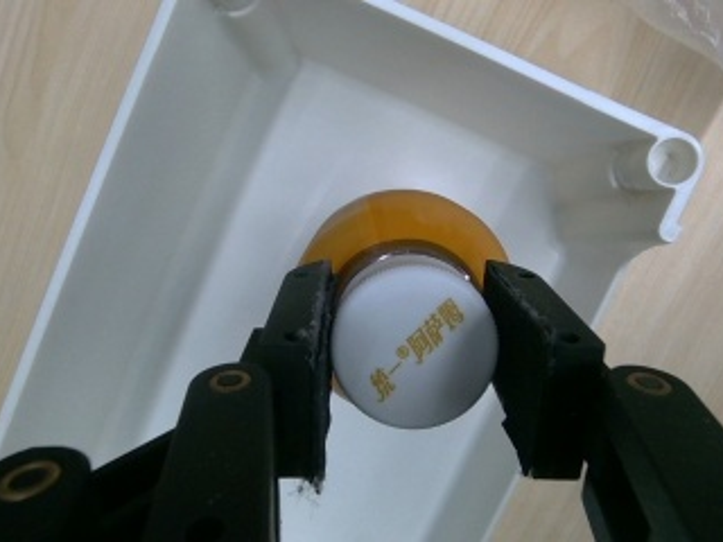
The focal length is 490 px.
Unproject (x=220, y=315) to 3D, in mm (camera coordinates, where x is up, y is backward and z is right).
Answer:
(-23, -259, -74)

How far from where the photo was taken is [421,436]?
258 mm

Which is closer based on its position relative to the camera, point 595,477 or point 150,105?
point 595,477

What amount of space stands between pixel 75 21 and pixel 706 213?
0.334 m

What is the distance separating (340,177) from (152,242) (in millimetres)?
95

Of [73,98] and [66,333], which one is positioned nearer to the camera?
[66,333]

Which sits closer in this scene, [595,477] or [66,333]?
[595,477]

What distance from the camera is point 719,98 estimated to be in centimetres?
23.7

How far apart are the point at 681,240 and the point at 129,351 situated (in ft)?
0.932

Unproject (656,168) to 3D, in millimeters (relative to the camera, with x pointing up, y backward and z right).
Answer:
(35, -166, 101)

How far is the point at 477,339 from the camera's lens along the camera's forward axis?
3.48 inches

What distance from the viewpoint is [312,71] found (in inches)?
9.69

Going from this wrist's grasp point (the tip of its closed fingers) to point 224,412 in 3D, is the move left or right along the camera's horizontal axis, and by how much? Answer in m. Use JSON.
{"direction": "left", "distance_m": 0.028}

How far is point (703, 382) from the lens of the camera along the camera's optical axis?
0.249 m

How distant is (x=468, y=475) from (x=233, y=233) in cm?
17.5

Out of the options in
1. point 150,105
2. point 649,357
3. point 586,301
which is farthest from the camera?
point 649,357

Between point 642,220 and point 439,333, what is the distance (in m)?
0.130

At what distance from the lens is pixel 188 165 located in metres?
0.227

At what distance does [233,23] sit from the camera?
198mm

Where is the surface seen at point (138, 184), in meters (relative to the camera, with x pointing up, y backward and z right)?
(0.035, -0.197, -0.089)

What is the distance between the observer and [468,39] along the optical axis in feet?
0.540

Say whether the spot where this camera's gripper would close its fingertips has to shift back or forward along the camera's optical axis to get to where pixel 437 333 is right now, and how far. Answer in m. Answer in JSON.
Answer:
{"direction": "back", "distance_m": 0.026}

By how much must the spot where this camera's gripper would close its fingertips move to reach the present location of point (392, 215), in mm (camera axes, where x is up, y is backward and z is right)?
(22, -15, -3)

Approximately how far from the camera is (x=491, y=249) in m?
0.132

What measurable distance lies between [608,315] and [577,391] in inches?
7.79

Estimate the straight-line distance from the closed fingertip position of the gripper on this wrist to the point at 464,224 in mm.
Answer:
32

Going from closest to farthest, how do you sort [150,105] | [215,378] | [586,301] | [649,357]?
[215,378]
[150,105]
[586,301]
[649,357]
